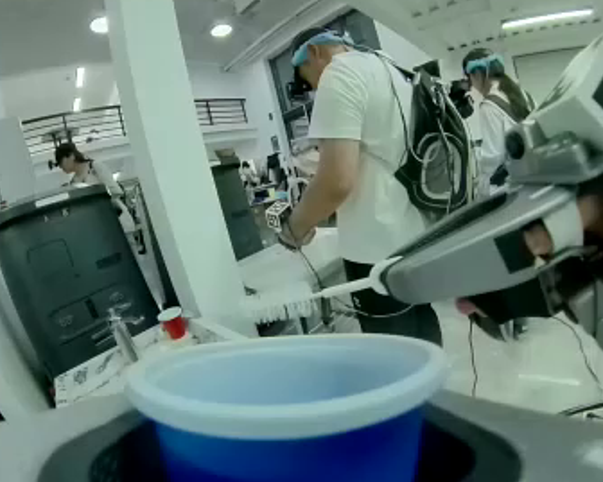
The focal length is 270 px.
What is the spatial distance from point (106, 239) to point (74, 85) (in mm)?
5478

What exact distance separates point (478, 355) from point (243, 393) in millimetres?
1724

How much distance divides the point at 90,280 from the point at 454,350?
75.18 inches

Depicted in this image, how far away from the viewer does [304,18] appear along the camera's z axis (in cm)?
449.8

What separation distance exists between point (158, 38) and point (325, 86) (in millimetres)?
648

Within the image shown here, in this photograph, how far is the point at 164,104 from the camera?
0.807 meters

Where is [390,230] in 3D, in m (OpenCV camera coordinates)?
(0.256, -0.032, 0.766)

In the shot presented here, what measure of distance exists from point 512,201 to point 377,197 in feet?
2.102

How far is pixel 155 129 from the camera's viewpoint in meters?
0.795

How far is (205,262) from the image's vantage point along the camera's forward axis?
95.2cm

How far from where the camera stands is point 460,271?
0.123 m

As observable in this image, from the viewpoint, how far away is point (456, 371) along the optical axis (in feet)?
4.178

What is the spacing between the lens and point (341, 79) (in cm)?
66.3

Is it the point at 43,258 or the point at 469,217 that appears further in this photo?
the point at 43,258

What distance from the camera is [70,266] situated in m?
0.854

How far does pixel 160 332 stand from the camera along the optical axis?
75.4cm

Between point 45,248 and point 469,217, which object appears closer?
point 469,217

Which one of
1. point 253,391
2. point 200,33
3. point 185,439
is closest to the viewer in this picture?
point 185,439

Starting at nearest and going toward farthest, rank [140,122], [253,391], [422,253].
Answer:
[253,391]
[422,253]
[140,122]

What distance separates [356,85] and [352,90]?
0.068ft

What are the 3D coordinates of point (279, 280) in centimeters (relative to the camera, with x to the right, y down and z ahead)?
(-8.8, 15.5, 104.7)

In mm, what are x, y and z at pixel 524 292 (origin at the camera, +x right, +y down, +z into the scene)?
(143, 32, 145)

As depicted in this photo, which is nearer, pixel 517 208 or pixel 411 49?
pixel 517 208
